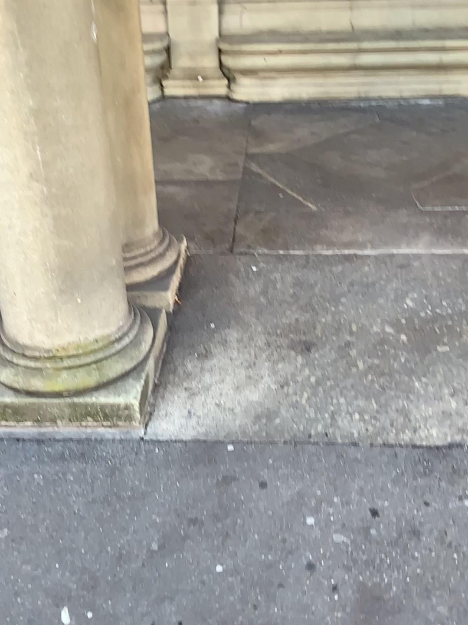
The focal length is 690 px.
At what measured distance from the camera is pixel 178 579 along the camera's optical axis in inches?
70.6

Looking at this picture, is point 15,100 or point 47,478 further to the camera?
point 47,478

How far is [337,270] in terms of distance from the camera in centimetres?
312

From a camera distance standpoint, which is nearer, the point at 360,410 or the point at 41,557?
the point at 41,557

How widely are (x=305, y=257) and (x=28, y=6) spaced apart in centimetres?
183

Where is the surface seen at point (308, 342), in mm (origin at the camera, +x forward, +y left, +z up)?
(2641, -284, -112)

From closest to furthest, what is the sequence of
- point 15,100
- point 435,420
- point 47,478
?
point 15,100 < point 47,478 < point 435,420

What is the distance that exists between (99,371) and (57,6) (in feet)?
3.61

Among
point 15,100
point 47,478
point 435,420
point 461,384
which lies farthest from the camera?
point 461,384

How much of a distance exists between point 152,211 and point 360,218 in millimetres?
1258

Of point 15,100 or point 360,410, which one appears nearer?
point 15,100

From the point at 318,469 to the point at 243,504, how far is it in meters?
0.26

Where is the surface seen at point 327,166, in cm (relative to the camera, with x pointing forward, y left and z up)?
(435, -60, 93)

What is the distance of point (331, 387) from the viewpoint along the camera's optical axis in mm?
2411

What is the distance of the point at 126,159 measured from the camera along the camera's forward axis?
2366mm

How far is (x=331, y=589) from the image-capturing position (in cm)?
175

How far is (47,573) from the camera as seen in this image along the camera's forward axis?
182 centimetres

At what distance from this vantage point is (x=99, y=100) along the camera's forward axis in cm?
198

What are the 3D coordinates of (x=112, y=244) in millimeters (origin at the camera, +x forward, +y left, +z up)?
(2178, 384, 217)

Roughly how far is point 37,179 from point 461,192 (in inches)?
108

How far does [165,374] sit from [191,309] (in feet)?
1.46

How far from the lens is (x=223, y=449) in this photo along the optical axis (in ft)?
7.10

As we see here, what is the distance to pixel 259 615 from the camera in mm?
1697
